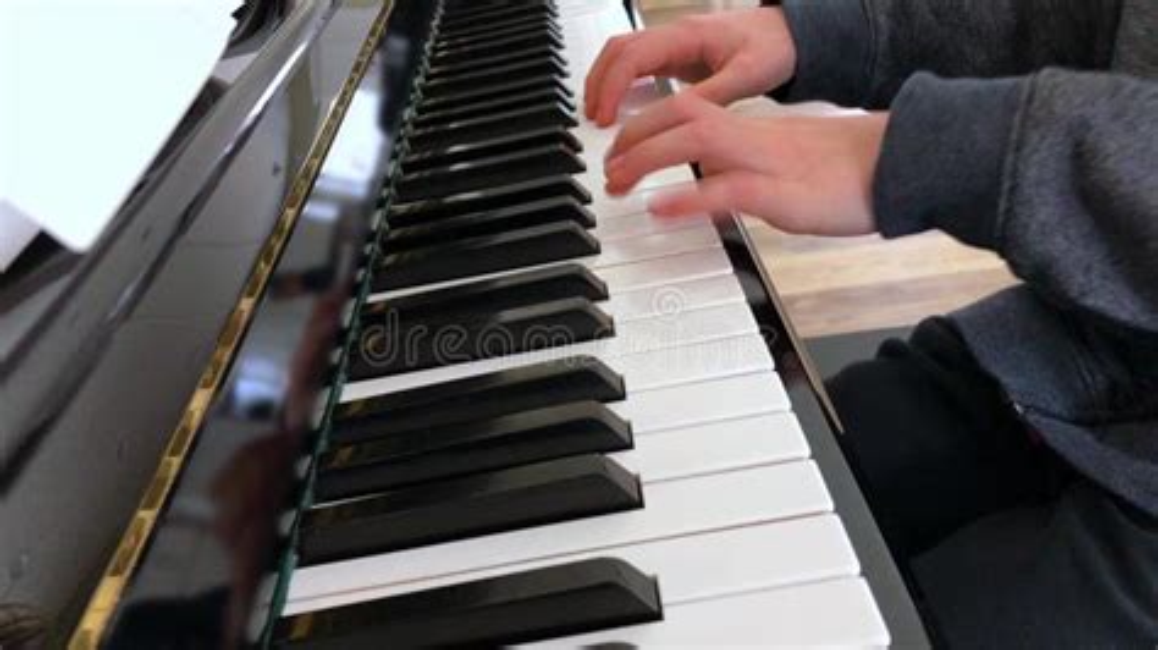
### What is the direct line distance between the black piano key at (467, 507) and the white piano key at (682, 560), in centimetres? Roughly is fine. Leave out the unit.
6

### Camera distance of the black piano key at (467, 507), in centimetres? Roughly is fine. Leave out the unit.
41

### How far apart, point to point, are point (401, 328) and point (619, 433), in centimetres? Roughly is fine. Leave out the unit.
9

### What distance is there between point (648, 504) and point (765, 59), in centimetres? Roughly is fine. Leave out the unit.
25

